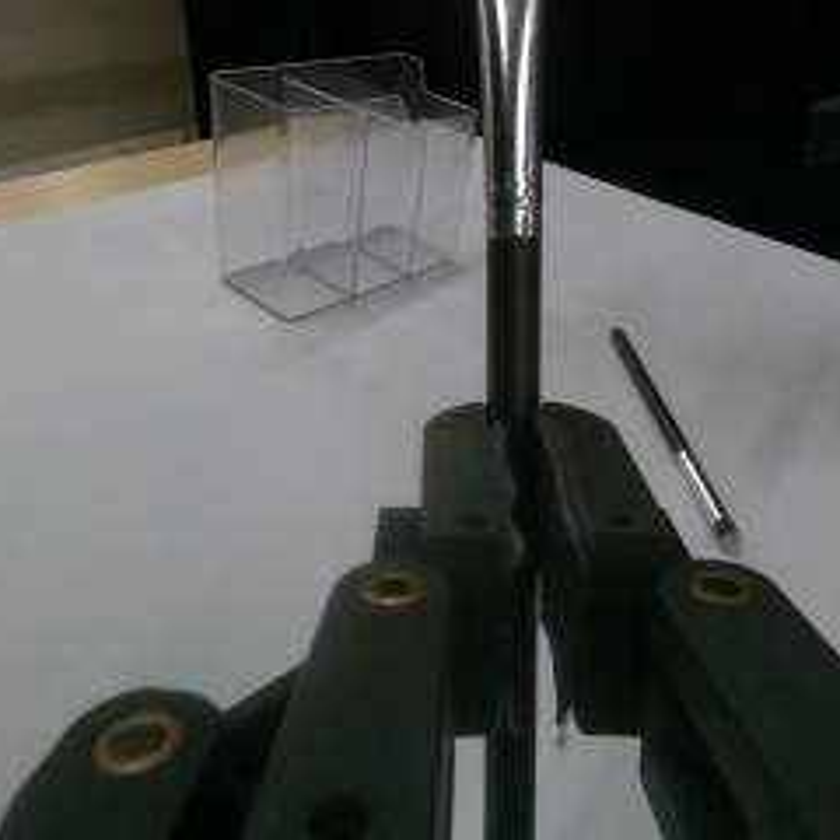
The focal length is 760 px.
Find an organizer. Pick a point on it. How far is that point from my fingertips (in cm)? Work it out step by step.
Where the fingertips would meet: pixel (506, 471), depth: about 11.4 cm
Organizer: pixel (341, 141), depth: about 32.9 cm
Ahead = object depth - fingertip depth = 32.9 - 11.4 = 21.5 cm
Right of the fingertips: about -5.3 cm
Down from the fingertips: about -12.9 cm
Total distance = sqrt(ahead^2 + right^2 + down^2) = sqrt(21.5^2 + (-5.3)^2 + (-12.9)^2) = 25.6 cm
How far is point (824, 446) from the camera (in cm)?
34.4
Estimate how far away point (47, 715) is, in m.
0.196
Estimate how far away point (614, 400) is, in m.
0.349
